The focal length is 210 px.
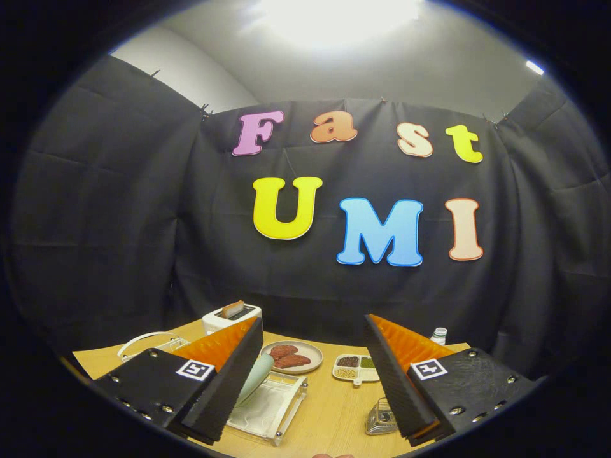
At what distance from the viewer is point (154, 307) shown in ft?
2.527

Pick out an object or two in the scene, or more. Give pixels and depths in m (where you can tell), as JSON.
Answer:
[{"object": "wooden tabletop", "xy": [331, 420]}, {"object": "small wire basket", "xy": [380, 418]}, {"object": "pale green plate", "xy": [256, 377]}, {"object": "white toaster", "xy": [230, 317], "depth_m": 0.561}, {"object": "clear dish rack", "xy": [270, 408]}, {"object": "small bottle", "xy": [439, 335], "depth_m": 0.394}]

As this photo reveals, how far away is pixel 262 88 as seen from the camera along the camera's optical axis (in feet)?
5.426

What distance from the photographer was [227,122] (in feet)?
3.495

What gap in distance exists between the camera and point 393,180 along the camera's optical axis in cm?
81.9

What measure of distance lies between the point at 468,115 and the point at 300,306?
1512mm

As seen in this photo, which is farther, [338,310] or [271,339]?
[338,310]

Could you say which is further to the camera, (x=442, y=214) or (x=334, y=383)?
(x=442, y=214)

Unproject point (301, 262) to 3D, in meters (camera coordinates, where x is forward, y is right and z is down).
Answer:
(0.841, -0.015, 0.156)

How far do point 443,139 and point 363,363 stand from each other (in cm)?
115.7

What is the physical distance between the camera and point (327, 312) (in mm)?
785

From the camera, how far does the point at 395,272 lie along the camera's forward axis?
0.759 metres

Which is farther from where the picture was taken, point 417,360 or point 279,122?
point 279,122

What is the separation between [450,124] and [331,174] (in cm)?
76.8

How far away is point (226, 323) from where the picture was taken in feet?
1.648

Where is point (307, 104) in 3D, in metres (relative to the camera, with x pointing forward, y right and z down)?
(0.998, -0.005, -0.827)

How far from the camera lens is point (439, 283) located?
2.305ft

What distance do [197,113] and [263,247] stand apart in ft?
3.463
